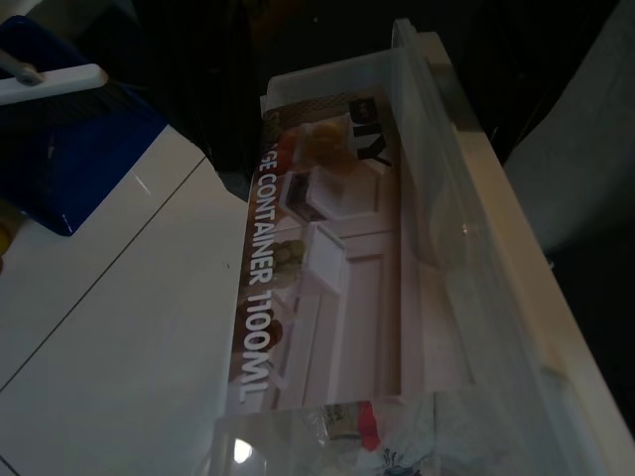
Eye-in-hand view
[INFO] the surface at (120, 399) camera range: 412 mm.
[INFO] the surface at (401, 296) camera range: 81 mm.
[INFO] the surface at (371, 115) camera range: 107 mm.
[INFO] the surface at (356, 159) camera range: 98 mm.
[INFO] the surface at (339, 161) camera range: 98 mm.
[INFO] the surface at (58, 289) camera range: 432 mm.
